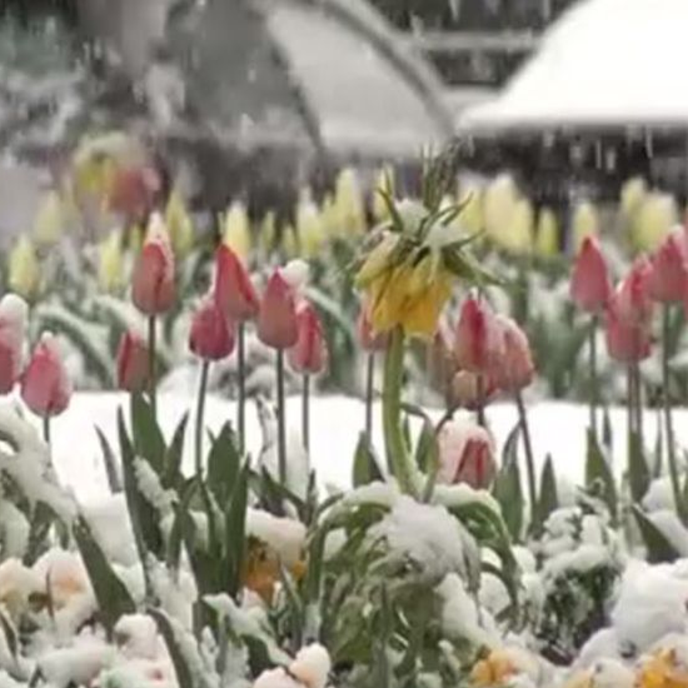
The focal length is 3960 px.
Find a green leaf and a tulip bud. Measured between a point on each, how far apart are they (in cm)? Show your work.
Green leaf: at (103, 577), depth ≈ 265.4 cm
Tulip bud: at (154, 272), depth ≈ 295.9 cm
Difference across the image ≈ 21.6 cm
Depth difference = 295.9 - 265.4 = 30.5 cm
Total distance = √(difference across the image² + depth difference²) = √(21.6² + 30.5²) = 37.4 cm
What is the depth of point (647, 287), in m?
3.10
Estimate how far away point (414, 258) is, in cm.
248.8
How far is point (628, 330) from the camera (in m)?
3.15
